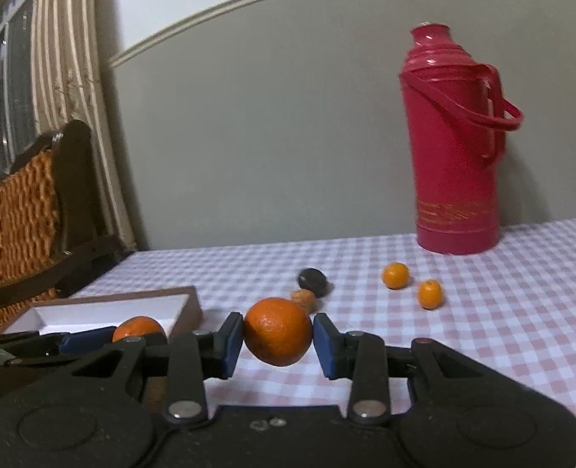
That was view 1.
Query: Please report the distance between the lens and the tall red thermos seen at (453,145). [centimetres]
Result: 38.4
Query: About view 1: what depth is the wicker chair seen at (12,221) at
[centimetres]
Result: 70.3
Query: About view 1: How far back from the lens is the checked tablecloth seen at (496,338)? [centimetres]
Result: 23.6
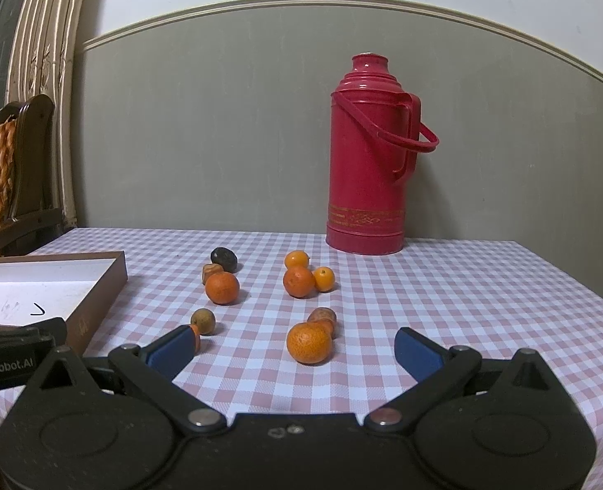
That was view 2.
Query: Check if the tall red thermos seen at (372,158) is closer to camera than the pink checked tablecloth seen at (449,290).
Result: No
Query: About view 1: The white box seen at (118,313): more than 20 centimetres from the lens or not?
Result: Yes
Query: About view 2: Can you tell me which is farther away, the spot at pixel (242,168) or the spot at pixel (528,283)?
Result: spot at pixel (242,168)
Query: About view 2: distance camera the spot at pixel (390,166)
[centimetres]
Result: 48.1
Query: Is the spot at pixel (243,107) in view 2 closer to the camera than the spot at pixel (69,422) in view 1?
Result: No
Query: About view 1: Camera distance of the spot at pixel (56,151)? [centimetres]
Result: 60.5
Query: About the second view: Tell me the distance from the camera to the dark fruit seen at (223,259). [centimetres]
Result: 42.6
